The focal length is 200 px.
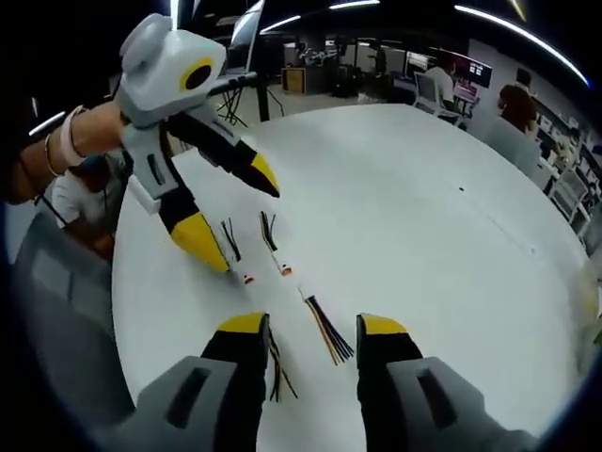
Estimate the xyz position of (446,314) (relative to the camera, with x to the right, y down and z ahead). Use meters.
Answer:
(0.143, 0.089, 0.154)

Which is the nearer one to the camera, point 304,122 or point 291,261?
point 291,261

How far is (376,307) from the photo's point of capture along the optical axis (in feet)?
0.553

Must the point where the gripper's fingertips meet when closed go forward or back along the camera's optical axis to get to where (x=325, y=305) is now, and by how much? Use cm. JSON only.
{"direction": "forward", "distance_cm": 4.5}

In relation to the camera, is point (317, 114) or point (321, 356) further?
point (317, 114)

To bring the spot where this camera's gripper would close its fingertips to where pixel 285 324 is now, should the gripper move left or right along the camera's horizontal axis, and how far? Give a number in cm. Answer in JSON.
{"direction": "left", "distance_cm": 3.1}

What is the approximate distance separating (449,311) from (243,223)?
26.3cm

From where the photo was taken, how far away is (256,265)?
7.96 inches

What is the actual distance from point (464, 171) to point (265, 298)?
484 mm

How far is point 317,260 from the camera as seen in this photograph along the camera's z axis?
0.206 metres

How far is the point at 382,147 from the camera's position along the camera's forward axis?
388 millimetres

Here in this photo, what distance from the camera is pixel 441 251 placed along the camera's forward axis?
20.6cm

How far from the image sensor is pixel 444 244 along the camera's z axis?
0.701ft

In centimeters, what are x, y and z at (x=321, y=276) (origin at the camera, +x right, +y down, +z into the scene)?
(1.3, 4.7, 19.3)

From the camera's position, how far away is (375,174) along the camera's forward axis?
0.313 m

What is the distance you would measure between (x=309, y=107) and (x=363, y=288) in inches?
131.48

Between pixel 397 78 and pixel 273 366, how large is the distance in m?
4.536

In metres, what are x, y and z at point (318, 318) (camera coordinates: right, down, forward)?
(0.009, 0.080, 0.164)

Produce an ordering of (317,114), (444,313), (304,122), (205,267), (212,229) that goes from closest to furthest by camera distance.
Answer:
1. (444,313)
2. (205,267)
3. (212,229)
4. (304,122)
5. (317,114)

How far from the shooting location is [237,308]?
6.69 inches

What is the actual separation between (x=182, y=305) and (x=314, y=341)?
5.47 inches

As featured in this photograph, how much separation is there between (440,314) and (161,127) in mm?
306

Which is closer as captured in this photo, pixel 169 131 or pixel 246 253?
pixel 169 131

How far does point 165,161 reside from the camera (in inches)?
4.21

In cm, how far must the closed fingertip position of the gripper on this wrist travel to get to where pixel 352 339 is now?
5.3

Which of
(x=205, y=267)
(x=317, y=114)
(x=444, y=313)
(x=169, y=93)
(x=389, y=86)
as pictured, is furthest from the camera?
(x=389, y=86)

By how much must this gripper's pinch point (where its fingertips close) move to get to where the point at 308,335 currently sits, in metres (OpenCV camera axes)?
(-0.010, 0.037, 0.026)
